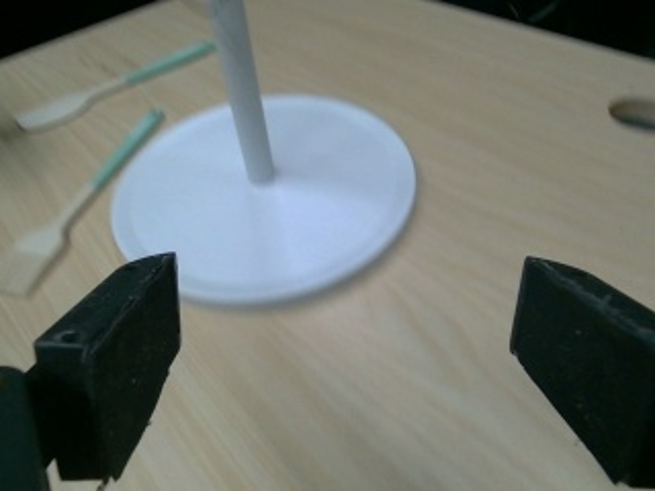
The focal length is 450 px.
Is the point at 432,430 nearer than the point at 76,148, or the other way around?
the point at 432,430

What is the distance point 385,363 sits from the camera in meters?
0.23

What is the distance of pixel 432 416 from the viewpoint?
207 millimetres

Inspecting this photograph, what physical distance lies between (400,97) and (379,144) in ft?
0.28

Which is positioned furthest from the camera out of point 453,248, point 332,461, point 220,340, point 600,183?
point 600,183

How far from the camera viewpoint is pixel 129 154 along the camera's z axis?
1.144ft

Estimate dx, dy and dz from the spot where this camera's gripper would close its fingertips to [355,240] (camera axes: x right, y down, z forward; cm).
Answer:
(1.4, -1.0, 15.4)

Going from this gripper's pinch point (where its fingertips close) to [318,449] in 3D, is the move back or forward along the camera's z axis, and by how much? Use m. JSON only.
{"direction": "forward", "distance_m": 0.087}

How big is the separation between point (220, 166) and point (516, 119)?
0.23 m

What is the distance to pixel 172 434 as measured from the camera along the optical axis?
20.5 centimetres

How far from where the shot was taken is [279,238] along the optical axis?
27.1 cm

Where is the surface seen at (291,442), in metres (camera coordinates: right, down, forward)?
(-0.016, 0.090, 0.201)

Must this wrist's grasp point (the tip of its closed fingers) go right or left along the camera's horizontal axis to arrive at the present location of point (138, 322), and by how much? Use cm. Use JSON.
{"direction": "left", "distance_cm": 3.4}

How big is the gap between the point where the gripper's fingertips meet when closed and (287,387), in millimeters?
126

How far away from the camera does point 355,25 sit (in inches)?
19.21

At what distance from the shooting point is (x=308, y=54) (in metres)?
0.45

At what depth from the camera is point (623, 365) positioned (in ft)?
0.23

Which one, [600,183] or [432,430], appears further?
[600,183]

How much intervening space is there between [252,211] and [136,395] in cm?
22.0

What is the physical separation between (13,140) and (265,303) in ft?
1.00

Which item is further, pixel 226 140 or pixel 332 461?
pixel 226 140

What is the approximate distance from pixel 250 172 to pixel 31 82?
319 millimetres

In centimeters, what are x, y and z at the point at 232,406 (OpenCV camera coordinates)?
(-4.6, 7.8, 21.3)

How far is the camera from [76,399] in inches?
2.40

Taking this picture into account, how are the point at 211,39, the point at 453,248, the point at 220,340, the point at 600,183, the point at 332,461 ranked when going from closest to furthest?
1. the point at 332,461
2. the point at 220,340
3. the point at 453,248
4. the point at 600,183
5. the point at 211,39

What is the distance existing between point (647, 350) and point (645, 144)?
33.0cm

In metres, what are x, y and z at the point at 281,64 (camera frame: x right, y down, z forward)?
(-0.046, -0.180, 0.439)
